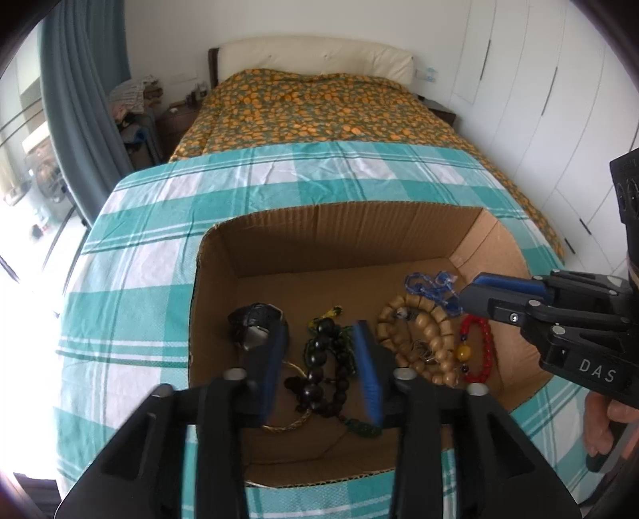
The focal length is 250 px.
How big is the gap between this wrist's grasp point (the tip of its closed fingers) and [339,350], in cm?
9.4

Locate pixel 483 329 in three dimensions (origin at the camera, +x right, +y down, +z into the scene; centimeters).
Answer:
(19.0, 7.4, 22.9)

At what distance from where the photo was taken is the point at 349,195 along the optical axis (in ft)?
1.195

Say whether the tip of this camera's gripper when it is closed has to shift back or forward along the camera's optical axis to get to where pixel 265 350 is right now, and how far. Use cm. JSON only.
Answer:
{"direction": "back", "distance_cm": 3.9}

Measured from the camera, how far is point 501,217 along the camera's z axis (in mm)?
366

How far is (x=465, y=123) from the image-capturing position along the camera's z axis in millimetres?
1881

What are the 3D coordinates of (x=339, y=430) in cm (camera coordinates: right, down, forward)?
(1.9, 14.1, 17.6)

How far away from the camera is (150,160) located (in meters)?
1.579

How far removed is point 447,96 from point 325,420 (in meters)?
2.976

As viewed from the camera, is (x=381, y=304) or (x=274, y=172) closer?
(x=381, y=304)

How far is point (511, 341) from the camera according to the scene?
19.4 centimetres

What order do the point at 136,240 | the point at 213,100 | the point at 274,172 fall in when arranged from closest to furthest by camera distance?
the point at 136,240 < the point at 274,172 < the point at 213,100

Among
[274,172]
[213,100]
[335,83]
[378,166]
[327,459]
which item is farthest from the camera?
[335,83]

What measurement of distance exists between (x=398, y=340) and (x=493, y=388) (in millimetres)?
131

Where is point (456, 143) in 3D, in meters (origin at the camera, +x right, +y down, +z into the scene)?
(0.865, -0.753, 1.218)

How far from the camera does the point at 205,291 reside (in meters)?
0.170

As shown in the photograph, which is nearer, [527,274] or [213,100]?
[527,274]

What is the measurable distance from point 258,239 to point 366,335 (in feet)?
0.489

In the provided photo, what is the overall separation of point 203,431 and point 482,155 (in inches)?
66.32

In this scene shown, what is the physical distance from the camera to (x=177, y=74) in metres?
1.381

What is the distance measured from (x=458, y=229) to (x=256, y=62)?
2.001 m

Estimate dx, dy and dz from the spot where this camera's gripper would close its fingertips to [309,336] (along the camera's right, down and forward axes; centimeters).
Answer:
(-0.7, 3.4, 9.8)

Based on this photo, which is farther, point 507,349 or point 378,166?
point 378,166

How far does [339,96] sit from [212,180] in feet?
5.082

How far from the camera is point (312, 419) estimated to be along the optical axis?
18.1cm

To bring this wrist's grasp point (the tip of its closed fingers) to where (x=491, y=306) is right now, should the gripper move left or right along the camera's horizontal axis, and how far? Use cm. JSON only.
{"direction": "right", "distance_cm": 9.8}

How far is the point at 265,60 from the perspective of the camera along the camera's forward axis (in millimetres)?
1385
